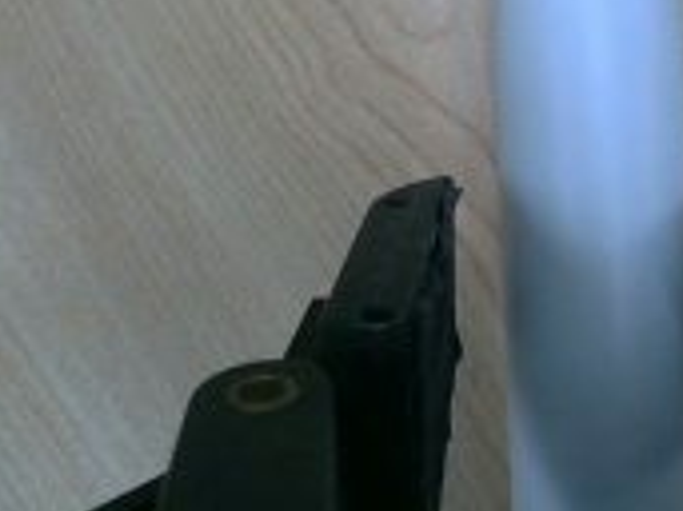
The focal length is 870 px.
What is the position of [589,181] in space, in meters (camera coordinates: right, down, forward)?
(0.028, -0.008, 0.094)

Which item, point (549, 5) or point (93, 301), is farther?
point (93, 301)

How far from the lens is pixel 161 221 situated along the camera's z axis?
0.134 meters

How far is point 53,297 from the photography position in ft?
0.452

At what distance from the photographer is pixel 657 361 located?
0.273 ft

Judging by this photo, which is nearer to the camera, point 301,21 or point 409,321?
point 409,321

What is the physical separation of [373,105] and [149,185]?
35 millimetres

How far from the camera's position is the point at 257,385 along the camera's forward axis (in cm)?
7.4

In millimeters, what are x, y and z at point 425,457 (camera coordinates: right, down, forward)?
(8, 18, 79)

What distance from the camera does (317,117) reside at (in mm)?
128

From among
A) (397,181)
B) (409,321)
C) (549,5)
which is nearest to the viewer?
(409,321)

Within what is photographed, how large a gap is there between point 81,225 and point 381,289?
0.072 meters

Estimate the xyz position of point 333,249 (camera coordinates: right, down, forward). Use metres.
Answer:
(-0.001, -0.001, 0.128)

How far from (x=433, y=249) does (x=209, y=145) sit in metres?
0.055

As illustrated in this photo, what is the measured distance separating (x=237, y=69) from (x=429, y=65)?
0.092ft

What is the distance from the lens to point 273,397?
7.2cm

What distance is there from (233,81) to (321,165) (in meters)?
0.018

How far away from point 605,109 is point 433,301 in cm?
3.6

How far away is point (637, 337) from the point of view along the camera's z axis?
85mm

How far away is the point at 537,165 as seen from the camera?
10.5cm

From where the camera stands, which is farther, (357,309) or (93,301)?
(93,301)

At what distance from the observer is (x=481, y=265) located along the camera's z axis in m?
0.122

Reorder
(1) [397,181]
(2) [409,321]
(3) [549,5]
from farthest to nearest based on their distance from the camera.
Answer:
(1) [397,181], (3) [549,5], (2) [409,321]
